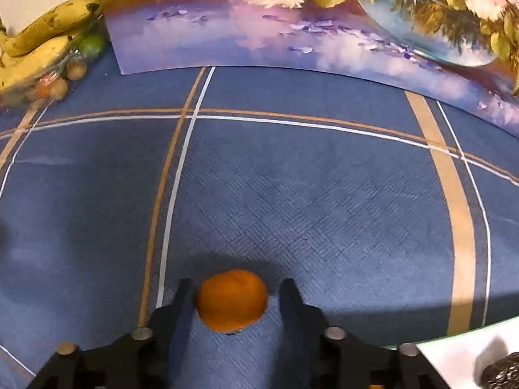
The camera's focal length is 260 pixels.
Prompt: How wide is the orange mandarin where the fingers would close on it?
Response: 1.3 in

Prompt: Not the pixel distance, the real one: how far is the orange mandarin located at (232, 299) from the floral painting located at (319, 8)?
Response: 8.6 in

Prompt: In terms of distance to the camera, which is greater: the orange mandarin or the floral painting?
Response: The floral painting

